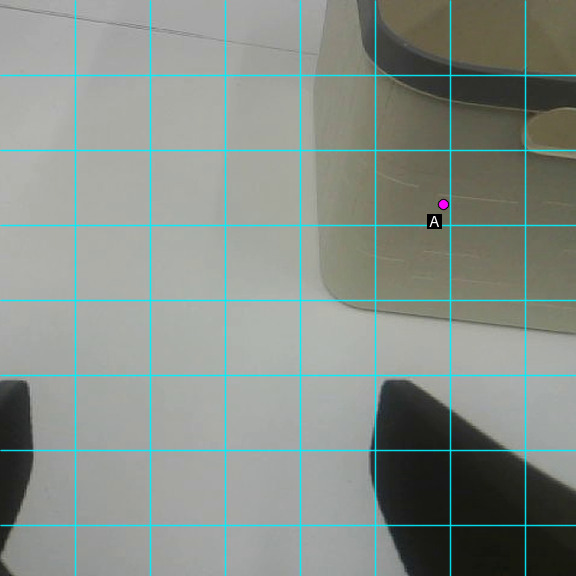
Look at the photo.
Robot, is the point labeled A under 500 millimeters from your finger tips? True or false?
true
